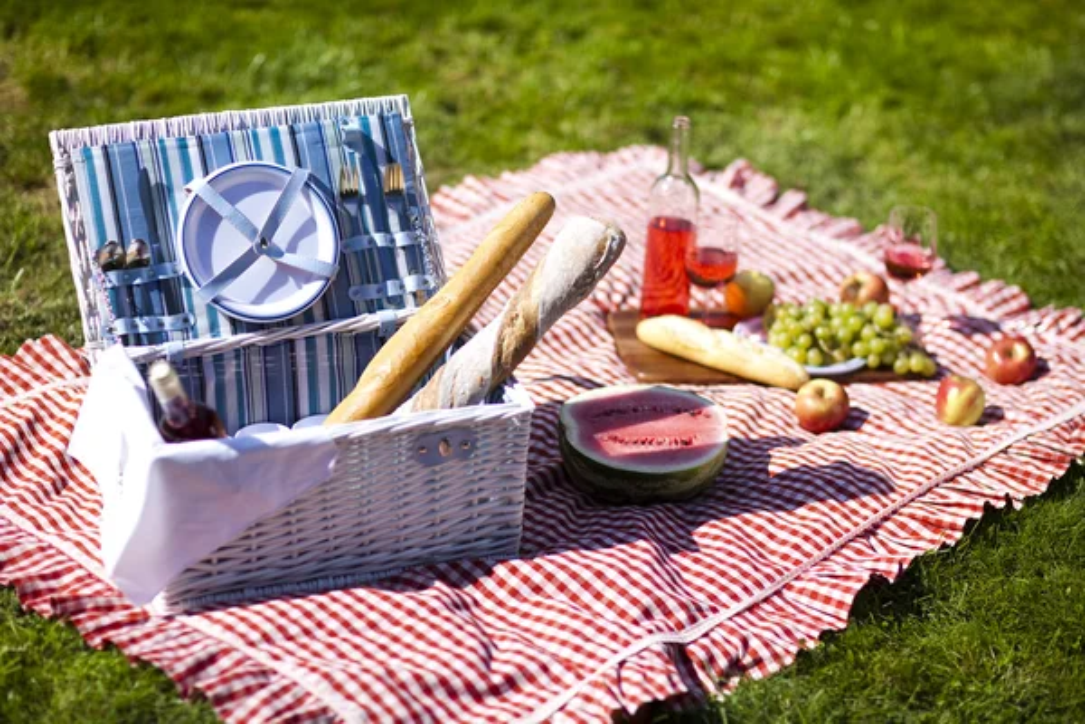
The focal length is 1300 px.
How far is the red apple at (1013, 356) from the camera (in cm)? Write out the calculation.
Edge pixels: (984, 360), (1037, 360)
Actual size ≈ 18.2 cm
Size in pixels = 1037 − 984 = 53 px
Depth = focal length × actual size / size in pixels = 1300 × 18.2 / 53 = 446.4 cm
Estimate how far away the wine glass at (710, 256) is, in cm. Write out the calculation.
Edge pixels: (718, 213), (708, 289)
Actual size ≈ 26.3 cm
Size in pixels = √((718 − 708)² + (289 − 213)²) = 77 px
Depth = focal length × actual size / size in pixels = 1300 × 26.3 / 77 = 444.0 cm
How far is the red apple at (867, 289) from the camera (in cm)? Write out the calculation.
Edge pixels: (839, 291), (889, 289)
Actual size ≈ 18.3 cm
Size in pixels = √((889 − 839)² + (291 − 289)²) = 50 px
Depth = focal length × actual size / size in pixels = 1300 × 18.3 / 50 = 475.8 cm
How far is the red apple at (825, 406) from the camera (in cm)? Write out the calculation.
Edge pixels: (793, 406), (850, 406)
Actual size ≈ 17.8 cm
Size in pixels = 850 − 793 = 57 px
Depth = focal length × actual size / size in pixels = 1300 × 17.8 / 57 = 406.0 cm
